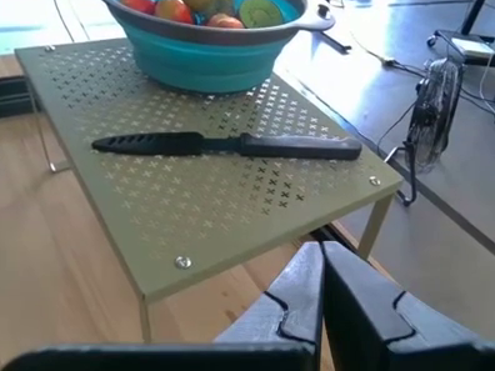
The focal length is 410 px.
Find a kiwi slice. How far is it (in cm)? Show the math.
Pixel: (259, 11)
Opposite edges: (238, 14), (280, 10)
Apparent size = √((280 − 238)² + (14 − 10)²) = 42 px
Actual size ≈ 4.5 cm
Depth = focal length × actual size ÷ apparent size = 410 × 4.5 ÷ 42 = 43.9 cm
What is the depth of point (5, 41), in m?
2.31
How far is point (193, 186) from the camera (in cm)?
29.8
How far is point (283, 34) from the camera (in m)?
0.34
